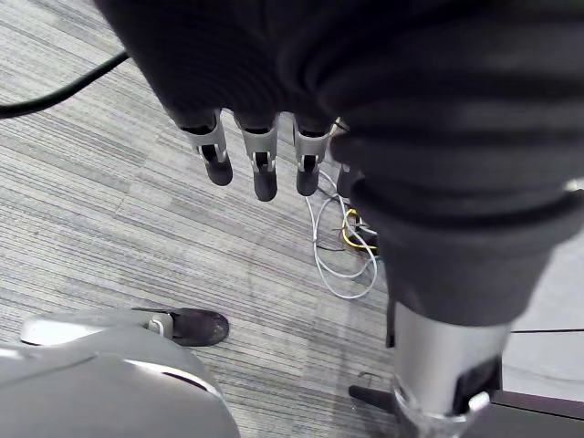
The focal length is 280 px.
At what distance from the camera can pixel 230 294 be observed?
1.921 ft

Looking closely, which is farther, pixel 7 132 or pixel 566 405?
pixel 7 132

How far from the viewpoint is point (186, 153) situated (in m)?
0.652

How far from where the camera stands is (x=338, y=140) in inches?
2.27

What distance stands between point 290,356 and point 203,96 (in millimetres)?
598

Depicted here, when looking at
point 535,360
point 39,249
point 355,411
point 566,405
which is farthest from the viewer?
point 535,360

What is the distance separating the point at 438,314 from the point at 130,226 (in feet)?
2.026

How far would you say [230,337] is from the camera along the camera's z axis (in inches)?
21.96

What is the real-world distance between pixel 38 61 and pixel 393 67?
861 mm

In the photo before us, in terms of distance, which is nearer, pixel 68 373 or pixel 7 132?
pixel 68 373

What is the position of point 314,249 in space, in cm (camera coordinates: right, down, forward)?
(3.9, 5.2, 70.1)

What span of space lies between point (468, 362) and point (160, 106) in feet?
2.581

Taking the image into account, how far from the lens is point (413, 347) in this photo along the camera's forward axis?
6.3 cm

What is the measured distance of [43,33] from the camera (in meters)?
0.603

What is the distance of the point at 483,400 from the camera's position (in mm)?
61

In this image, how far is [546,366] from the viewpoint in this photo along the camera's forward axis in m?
0.654

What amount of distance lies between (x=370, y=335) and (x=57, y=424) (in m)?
0.686

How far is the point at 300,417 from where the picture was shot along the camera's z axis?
560mm

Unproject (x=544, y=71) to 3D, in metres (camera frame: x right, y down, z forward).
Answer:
(0.032, -0.020, 0.035)

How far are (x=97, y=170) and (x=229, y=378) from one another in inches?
19.53

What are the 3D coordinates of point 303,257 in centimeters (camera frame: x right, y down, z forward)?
(1.1, 7.1, 68.1)

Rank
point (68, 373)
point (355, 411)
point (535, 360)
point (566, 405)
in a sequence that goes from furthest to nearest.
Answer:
point (535, 360) > point (355, 411) > point (566, 405) > point (68, 373)

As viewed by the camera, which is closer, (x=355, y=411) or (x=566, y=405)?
(x=566, y=405)
